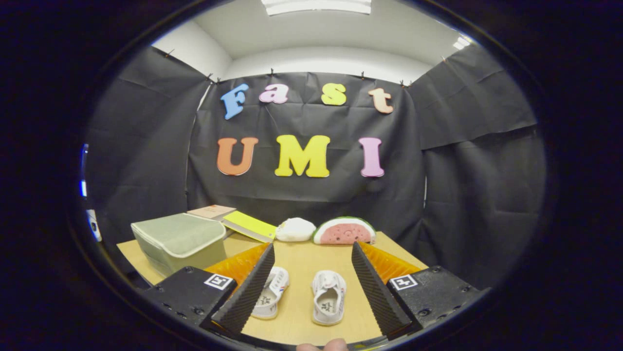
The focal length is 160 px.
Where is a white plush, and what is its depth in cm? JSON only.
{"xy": [295, 230], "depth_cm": 66.6}
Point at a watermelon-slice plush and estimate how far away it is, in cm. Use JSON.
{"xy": [342, 230], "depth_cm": 64.8}
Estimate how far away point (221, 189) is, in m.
0.961
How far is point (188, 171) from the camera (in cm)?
92.3
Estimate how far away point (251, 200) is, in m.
0.972
